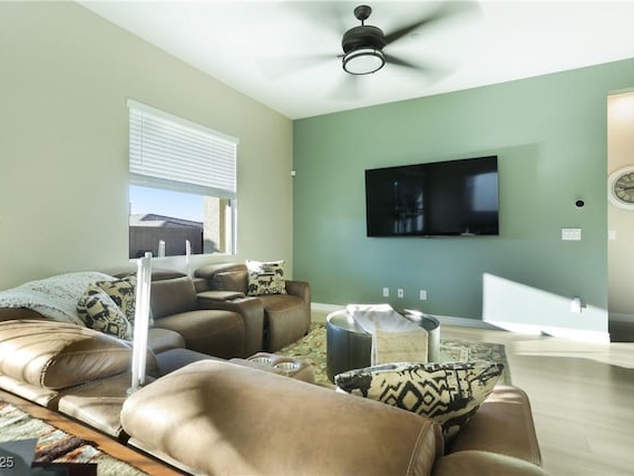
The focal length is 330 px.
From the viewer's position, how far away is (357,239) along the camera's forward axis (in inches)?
195

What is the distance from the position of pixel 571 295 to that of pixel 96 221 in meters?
4.91

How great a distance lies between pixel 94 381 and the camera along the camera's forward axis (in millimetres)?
1195

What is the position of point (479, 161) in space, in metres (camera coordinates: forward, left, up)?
(4.08, -1.97, 0.93)

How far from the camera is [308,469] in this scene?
55 centimetres

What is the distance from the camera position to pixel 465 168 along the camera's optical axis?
4.15 meters

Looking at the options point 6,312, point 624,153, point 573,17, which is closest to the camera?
point 6,312

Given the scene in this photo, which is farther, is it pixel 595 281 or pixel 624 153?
pixel 624 153

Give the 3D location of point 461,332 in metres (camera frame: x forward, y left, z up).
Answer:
(3.95, -1.70, -1.12)

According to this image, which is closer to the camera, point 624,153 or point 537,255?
point 537,255

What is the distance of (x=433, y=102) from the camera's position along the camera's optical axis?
4443 millimetres

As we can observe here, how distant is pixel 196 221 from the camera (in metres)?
3.85

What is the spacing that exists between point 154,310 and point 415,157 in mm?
3673

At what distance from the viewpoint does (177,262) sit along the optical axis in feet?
11.5

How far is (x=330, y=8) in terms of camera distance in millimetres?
2684

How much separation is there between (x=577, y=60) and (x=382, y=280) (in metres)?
3.30

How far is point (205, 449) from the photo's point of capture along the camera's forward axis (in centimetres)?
66

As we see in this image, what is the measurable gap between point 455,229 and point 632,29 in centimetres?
238

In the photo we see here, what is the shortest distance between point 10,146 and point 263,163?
9.55ft

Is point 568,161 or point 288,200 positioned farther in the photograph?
point 288,200

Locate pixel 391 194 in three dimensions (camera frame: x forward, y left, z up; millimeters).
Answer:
(4595, -1024, 598)

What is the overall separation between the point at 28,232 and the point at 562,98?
5326 mm

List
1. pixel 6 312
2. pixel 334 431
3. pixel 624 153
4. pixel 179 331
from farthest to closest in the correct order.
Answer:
pixel 624 153 > pixel 179 331 > pixel 6 312 > pixel 334 431
